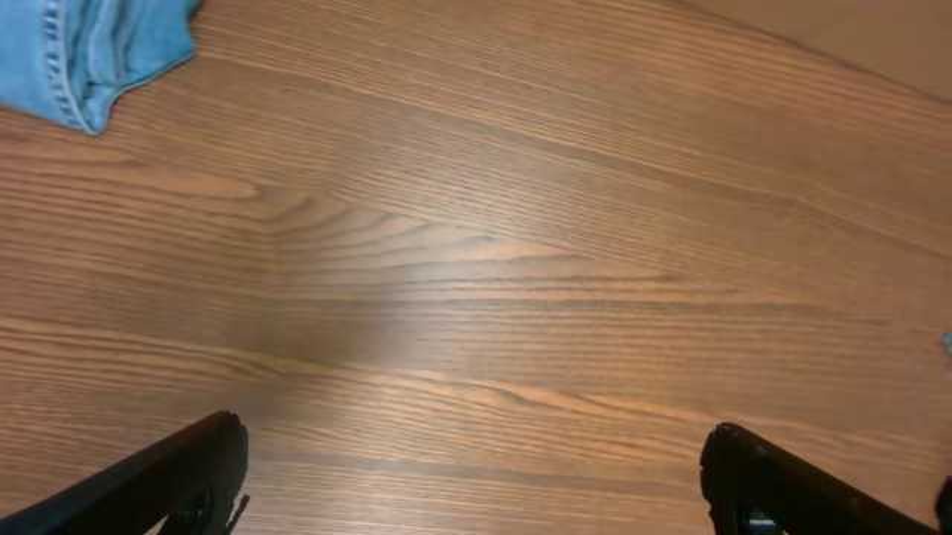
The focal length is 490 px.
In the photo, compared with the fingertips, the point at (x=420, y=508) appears lower.
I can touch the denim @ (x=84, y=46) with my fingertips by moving 0.249 m to the left, 0.065 m up and 0.262 m forward.
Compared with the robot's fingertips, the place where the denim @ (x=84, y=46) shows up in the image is higher.
